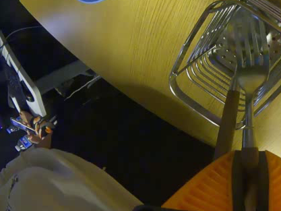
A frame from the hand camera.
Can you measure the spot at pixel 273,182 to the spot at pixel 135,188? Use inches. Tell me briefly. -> The distance from the spot at pixel 273,182 to the spot at pixel 135,188 is 10.2 in.
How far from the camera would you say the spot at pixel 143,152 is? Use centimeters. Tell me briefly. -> The spot at pixel 143,152 sits 36.2 cm from the camera.
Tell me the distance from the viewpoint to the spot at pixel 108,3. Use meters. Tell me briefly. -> The z-distance from the camera to the spot at pixel 108,3 is 0.310 m.
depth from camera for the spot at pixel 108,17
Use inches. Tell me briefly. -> Relative to the camera, the spot at pixel 108,17 sits at a depth of 12.9 in.
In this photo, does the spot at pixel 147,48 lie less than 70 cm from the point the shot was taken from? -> yes
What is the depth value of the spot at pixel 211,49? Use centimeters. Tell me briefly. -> Looking through the camera, the spot at pixel 211,49 is about 21.7 cm away.
